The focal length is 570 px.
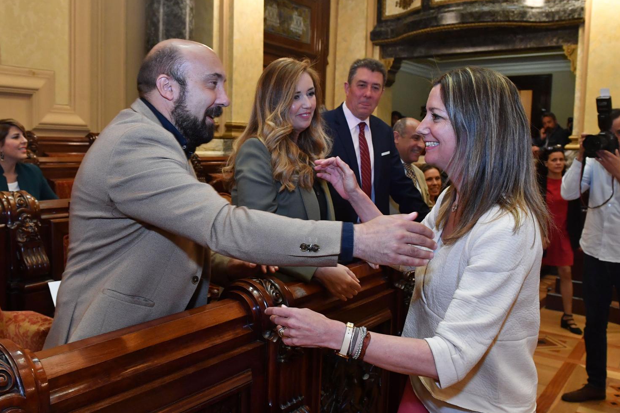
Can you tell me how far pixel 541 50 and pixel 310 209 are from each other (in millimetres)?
8480

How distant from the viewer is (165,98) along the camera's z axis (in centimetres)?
149

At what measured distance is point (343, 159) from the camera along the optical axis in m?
2.60

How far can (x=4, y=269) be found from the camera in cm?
227

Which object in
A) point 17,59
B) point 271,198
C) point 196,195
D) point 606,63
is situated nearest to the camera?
point 196,195

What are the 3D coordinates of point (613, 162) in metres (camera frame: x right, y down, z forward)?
(1.54, -0.22, 3.05)

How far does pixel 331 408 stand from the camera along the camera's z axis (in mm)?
1703

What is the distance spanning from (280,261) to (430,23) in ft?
23.3

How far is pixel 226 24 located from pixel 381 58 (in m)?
3.06

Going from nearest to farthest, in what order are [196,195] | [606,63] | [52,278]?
[196,195]
[52,278]
[606,63]

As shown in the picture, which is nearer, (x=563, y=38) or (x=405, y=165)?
(x=405, y=165)

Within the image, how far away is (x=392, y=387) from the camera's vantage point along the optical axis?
82.5 inches

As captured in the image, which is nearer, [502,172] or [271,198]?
[502,172]

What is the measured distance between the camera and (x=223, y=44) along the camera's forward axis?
6.07 metres

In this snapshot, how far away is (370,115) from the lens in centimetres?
282

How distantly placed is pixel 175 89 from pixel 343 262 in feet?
2.59

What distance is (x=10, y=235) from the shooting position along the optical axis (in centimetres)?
228

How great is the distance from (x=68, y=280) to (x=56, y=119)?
15.4 feet

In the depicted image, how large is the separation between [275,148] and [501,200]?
31.1 inches

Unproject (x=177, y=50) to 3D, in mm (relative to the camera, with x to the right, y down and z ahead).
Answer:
(-349, -410, 1488)

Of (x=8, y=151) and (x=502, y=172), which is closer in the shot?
(x=502, y=172)

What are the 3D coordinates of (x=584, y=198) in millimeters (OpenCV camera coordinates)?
(1625, -45, 3548)

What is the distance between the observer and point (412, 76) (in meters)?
13.5
